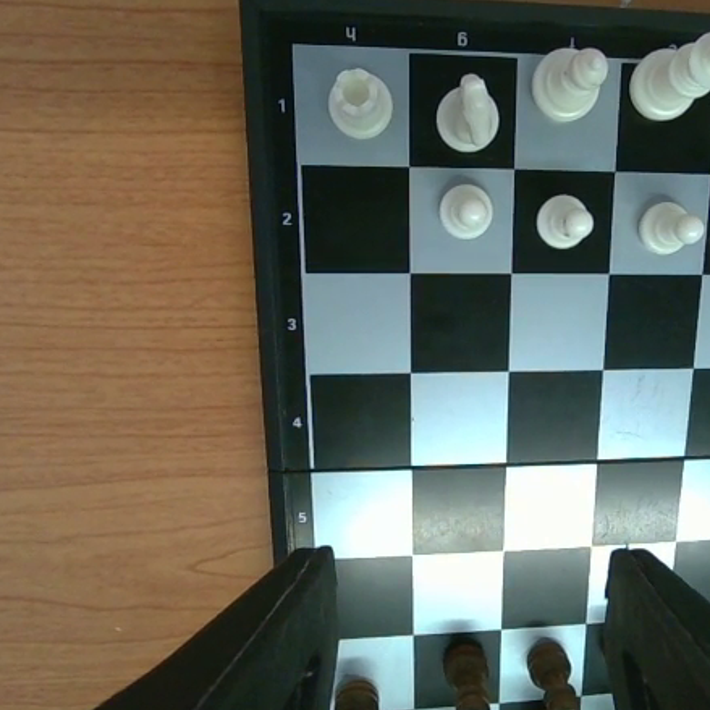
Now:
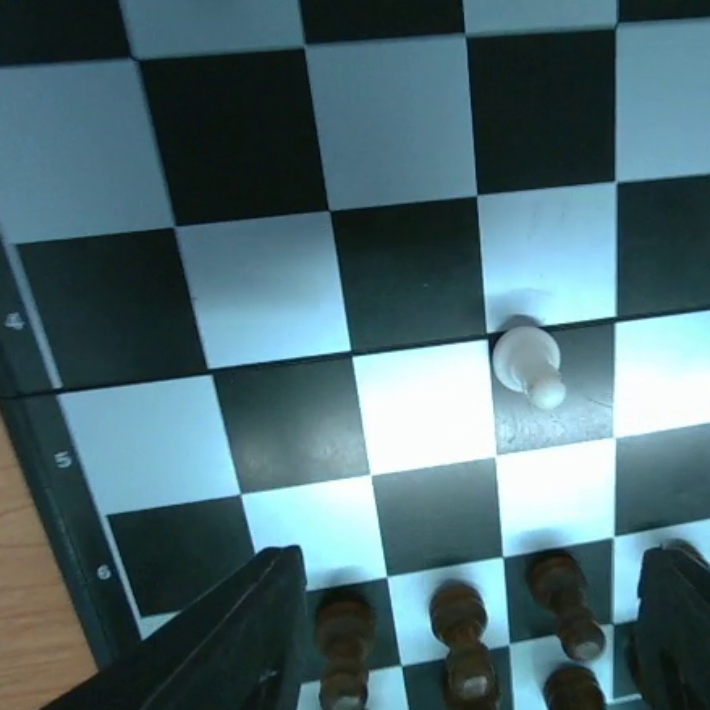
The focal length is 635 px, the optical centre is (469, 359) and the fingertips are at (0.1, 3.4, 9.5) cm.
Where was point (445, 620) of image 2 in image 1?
[541, 667]
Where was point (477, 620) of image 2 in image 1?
[565, 669]
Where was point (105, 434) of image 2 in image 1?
[334, 503]
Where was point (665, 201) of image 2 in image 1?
out of view
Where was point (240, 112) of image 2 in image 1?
[465, 308]
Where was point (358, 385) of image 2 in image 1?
[506, 487]
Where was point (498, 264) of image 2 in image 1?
[611, 415]
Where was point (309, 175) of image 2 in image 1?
[500, 349]
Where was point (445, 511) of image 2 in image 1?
[550, 584]
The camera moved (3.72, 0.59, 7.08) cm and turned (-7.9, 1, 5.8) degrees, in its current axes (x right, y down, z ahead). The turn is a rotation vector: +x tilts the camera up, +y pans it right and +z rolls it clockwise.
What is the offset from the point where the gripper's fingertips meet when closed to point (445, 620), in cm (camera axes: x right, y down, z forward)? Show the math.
Same point in image 1: (541, 667)
Lens distortion: small
Corrected for the turn = (541, 667) rotated by (7.9, -1, -5.8) degrees = (551, 557)
Shift in x = 551 − 445 = 106 px
Pixels from centre = 551 − 469 = 82 px
Depth = (focal length × move right − pixels from centre × move ahead) / shift = (635 × 3.72 − 82 × 7.08) / 106 = (2362.2 − 580.56) / 106 = 1781.64 / 106 = 16.8 cm
Right of the camera = (x − centre x) × depth / focal length = (445 − 469) × 16.8 / 635 = -0.6 cm
Down from the camera = (y − centre y) × depth / focal length = (620 − 359) × 16.8 / 635 = 6.9 cm
From the fingertips = (right, down, depth) − fingertips = (-0.6, 6.9, 16.8) − (0.1, 3.4, 9.5) = (-0.7, 3.5, 7.3) cm
Would the fingertips close on that exact spot? no
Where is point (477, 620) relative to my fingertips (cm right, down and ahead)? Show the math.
Same point in image 1: (565, 669)
Lens distortion: small
Corrected for the turn = (565, 669) rotated by (7.9, -1, -5.8) degrees = (574, 556)
Shift in x = 574 − 477 = 97 px
Pixels from centre = 574 − 469 = 105 px
Depth = (focal length × move right − pixels from centre × move ahead) / shift = (635 × 3.72 − 105 × 7.08) / 97 = (2362.2 − 743.4) / 97 = 1618.8 / 97 = 16.7 cm
Right of the camera = (x − centre x) × depth / focal length = (477 − 469) × 16.7 / 635 = 0.2 cm
Down from the camera = (y − centre y) × depth / focal length = (620 − 359) × 16.7 / 635 = 6.9 cm
From the fingertips = (right, down, depth) − fingertips = (0.2, 6.9, 16.7) − (0.1, 3.4, 9.5) = (0.1, 3.5, 7.2) cm
Would the fingertips close on that exact spot? no
